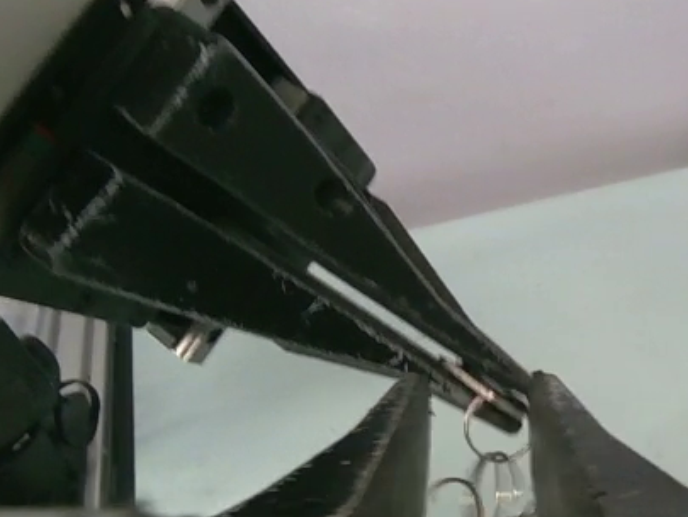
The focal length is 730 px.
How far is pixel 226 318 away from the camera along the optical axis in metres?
0.163

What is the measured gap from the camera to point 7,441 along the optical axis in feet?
1.547

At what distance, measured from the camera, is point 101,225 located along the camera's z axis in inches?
5.61

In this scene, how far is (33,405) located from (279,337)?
36.1cm

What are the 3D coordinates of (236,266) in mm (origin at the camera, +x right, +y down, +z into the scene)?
(-21, 2, 160)

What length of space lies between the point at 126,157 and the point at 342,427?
44.0 cm

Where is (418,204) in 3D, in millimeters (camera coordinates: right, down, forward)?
(90, -62, 859)

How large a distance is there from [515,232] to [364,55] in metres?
0.235

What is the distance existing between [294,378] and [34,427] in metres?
0.196

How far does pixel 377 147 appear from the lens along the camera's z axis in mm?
810

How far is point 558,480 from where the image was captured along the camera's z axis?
0.094 metres

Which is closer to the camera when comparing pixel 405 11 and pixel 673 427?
pixel 673 427

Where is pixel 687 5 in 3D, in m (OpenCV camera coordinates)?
(0.386, -0.287, 0.784)

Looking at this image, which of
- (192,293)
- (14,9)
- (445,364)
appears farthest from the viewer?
(445,364)

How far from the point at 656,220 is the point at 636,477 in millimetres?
721

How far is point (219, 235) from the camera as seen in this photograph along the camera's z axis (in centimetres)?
15.5

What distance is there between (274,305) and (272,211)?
0.021 m

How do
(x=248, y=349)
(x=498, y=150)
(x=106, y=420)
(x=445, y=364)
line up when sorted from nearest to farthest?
(x=445, y=364) → (x=106, y=420) → (x=248, y=349) → (x=498, y=150)

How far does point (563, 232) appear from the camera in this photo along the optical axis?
29.18 inches

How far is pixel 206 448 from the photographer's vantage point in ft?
1.867

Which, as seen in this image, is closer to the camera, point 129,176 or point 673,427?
point 129,176

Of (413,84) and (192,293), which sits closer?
(192,293)

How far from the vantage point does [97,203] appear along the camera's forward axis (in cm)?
14.1
